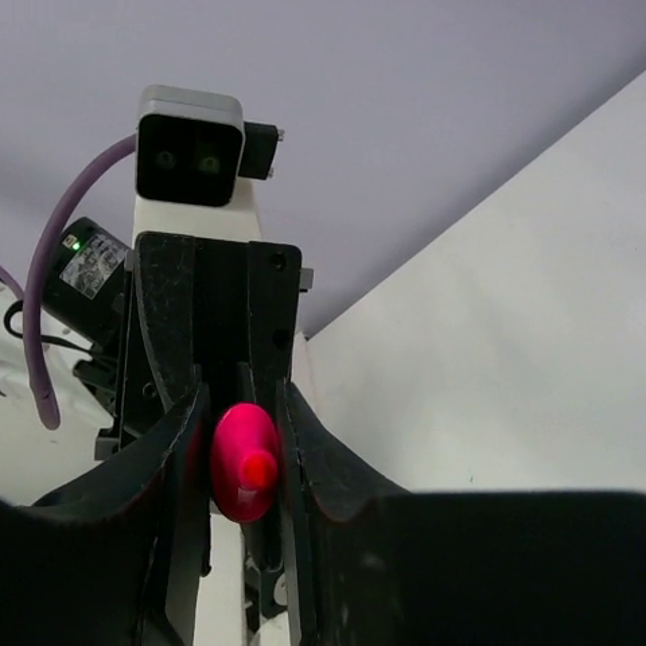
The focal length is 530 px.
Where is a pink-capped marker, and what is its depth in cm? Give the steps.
Location: (244, 470)
Edge pixels: (244, 403), (244, 521)
Apparent span = 521 - 403 = 118 px
Actual span ≈ 2.6 cm
Depth = focal length × actual span / apparent span = 530 × 2.6 / 118 = 11.7 cm
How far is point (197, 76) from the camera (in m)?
0.581
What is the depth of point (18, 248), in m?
0.678
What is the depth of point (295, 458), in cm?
9.6
